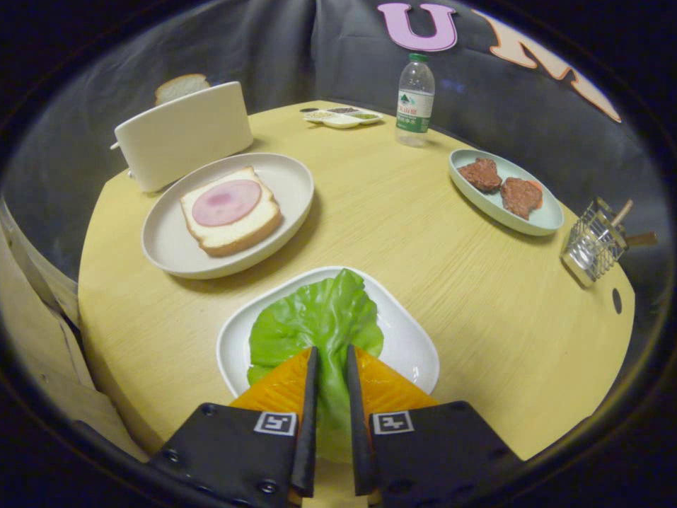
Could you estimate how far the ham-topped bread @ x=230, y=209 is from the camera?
Close to 218 mm.
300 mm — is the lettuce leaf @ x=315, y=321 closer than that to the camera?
Yes
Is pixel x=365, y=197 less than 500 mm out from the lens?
Yes
